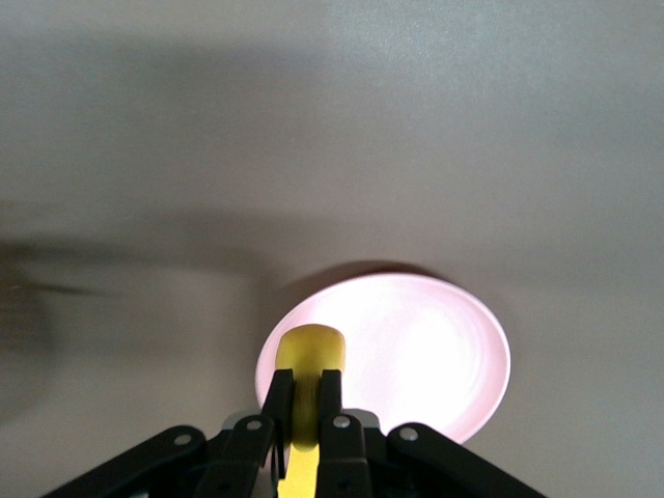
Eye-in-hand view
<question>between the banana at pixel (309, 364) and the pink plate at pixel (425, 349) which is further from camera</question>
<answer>The pink plate is further away.</answer>
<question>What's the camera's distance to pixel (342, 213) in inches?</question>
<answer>10.9 in, roughly.</answer>
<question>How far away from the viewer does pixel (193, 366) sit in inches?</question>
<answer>I'd estimate 12.9 in.</answer>
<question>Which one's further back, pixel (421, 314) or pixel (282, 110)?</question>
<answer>Pixel (421, 314) is the farther one.</answer>
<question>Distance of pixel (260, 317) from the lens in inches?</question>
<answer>12.2 in, roughly.</answer>
